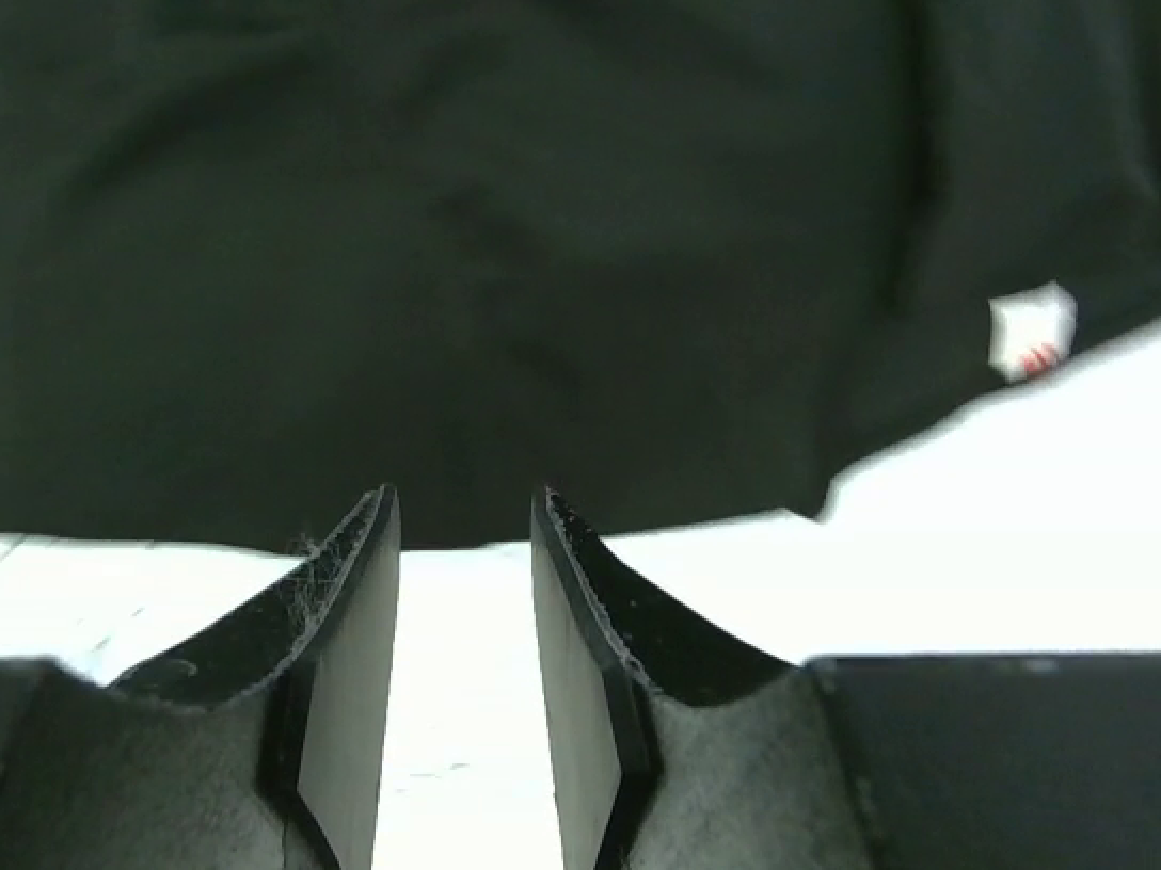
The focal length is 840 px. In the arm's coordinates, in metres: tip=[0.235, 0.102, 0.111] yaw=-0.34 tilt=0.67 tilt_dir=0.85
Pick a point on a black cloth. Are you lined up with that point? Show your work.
Black cloth: pixel (628, 201)
Spot straight below the gripper: (369, 399)
Offset right in the image ≈ 0.078 m
Offset up in the image ≈ 0.054 m
Image right, in the arm's axes = (cos(yaw), sin(yaw)) = (cos(-0.34), sin(-0.34)) = (0.943, -0.333)
Image up, in the arm's axes = (-sin(yaw), cos(yaw)) = (0.333, 0.943)
Move = offset right * image right + offset up * image up = 0.078 * (0.943, -0.333) + 0.054 * (0.333, 0.943) = (0.092, 0.025) m
New position = tip + move = (0.235, 0.102) + (0.092, 0.025) = (0.327, 0.127) m
Distance to move = sqrt(0.092^2 + 0.025^2) = 0.095 m
Lined up (within 0.02 m)? 0.095 >= 0.02, so no
